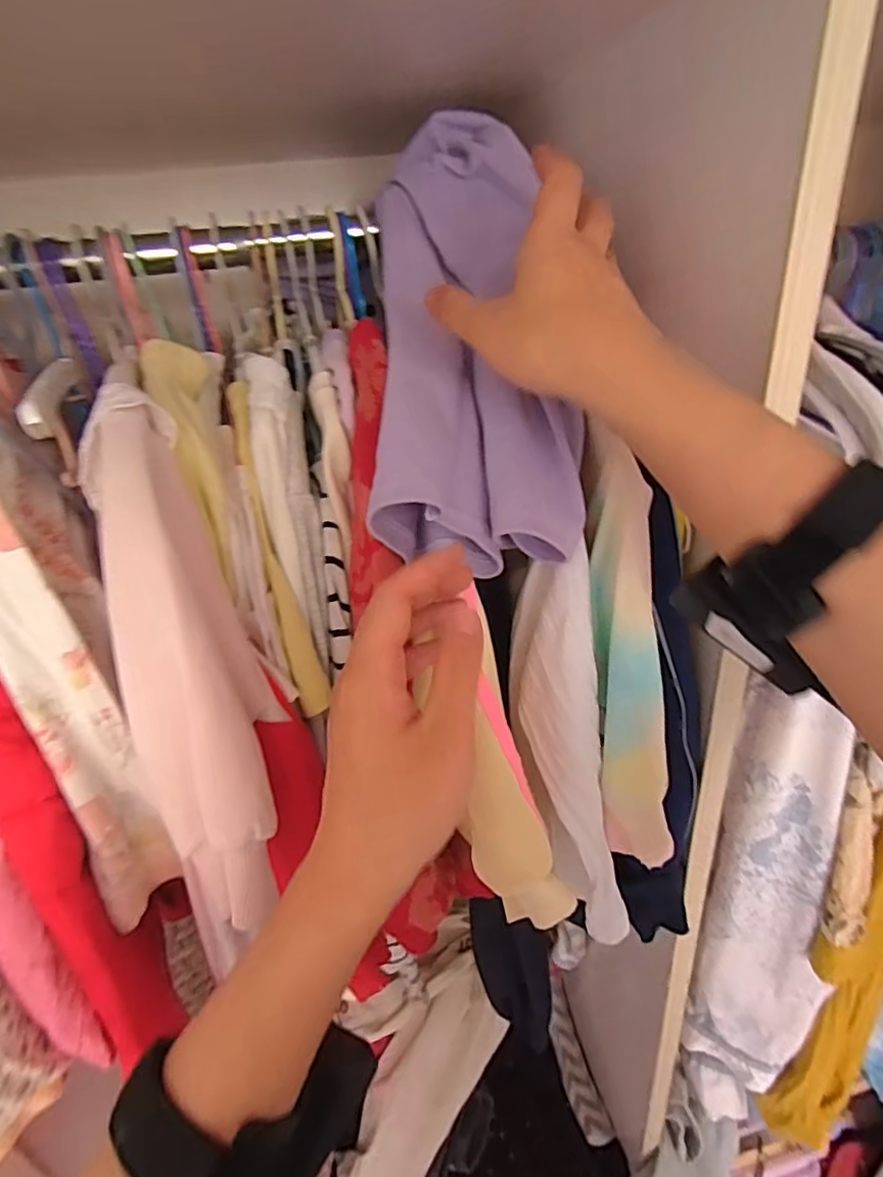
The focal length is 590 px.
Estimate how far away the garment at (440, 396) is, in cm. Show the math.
Endpoints: (478, 111), (475, 578)
True size ≈ 28.7 cm
Apparent size = √((478 − 475)² + (578 − 111)²) = 467 px
Distance = focal length × true size / apparent size = 590 × 28.7 / 467 = 36.3 cm
